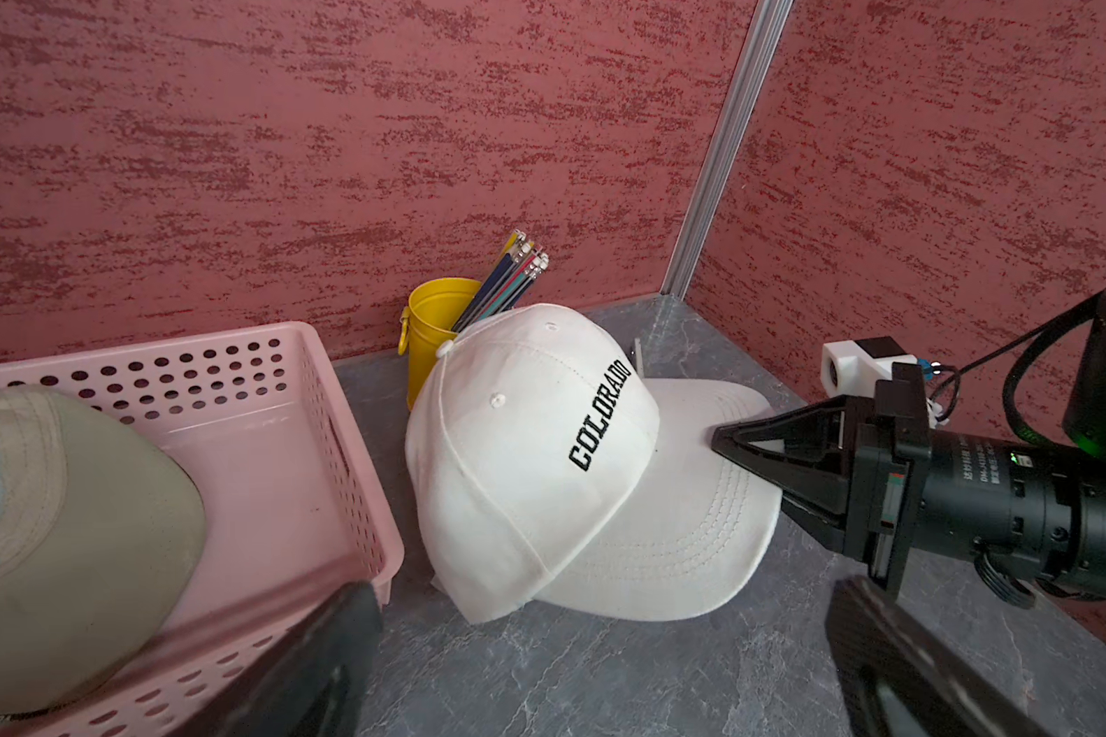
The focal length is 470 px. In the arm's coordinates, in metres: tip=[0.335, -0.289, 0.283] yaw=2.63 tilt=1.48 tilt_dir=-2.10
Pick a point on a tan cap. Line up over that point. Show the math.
Tan cap: at (68, 498)
Where the gripper would land: below the image
Gap right in the image ~ -0.289 m
Gap up in the image ~ 0.144 m
Image right, in the arm's axes = (cos(yaw), sin(yaw)) = (cos(2.63), sin(2.63)) = (-0.872, 0.490)
Image up, in the arm's axes = (-sin(yaw), cos(yaw)) = (-0.490, -0.872)
Move = gap right * image right + gap up * image up = -0.289 * (-0.872, 0.490) + 0.144 * (-0.490, -0.872) = (0.181, -0.267) m
Target = tip + move = (0.335, -0.289) + (0.181, -0.267) = (0.516, -0.556) m
Distance to move = sqrt(0.181**2 + (-0.267)**2) = 0.323 m
Already lined up (within 0.02 m)? 0.323 >= 0.02, so no
